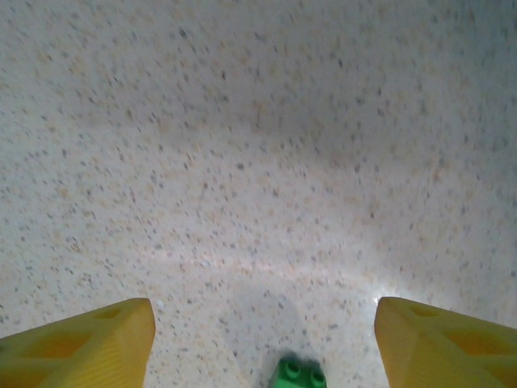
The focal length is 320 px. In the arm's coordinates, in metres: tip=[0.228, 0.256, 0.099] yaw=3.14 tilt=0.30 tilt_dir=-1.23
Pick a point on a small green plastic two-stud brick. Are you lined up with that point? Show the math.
Small green plastic two-stud brick: pixel (293, 373)
Going straight down, the gripper lands at: (279, 230)
Error right in the image ≈ 0.009 m
Error up in the image ≈ -0.086 m
Image right, in the arm's axes = (cos(yaw), sin(yaw)) = (cos(3.14), sin(3.14)) = (-1.000, 0.002)
Image up, in the arm's axes = (-sin(yaw), cos(yaw)) = (-0.002, -1.000)
Move = error right × image right + error up × image up = 0.009 × (-1.000, 0.002) + (-0.086) × (-0.002, -1.000) = (-0.009, 0.086) m
New position = tip + move = (0.228, 0.256) + (-0.009, 0.086) = (0.219, 0.342) m
Length of the move = √((-0.009)² + 0.086²) = 0.086 m
Lined up (within 0.02 m)? 0.086 ≥ 0.02, so no
